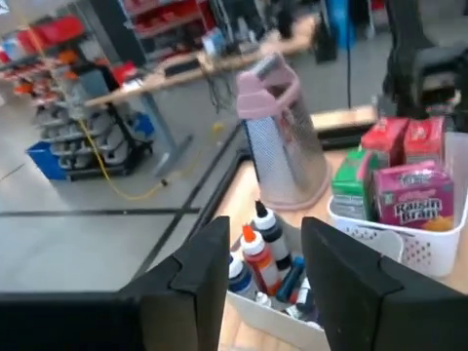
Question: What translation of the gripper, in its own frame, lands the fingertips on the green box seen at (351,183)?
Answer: 12.2 cm to the right, then 7.7 cm down, then 25.0 cm forward.

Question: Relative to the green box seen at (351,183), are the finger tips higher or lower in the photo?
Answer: Lower.

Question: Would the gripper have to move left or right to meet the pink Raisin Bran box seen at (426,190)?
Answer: Right.

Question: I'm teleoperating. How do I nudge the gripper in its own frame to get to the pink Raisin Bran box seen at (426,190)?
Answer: 19.3 cm to the right, then 7.3 cm down, then 21.9 cm forward.

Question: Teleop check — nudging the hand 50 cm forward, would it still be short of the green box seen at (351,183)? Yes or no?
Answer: No.

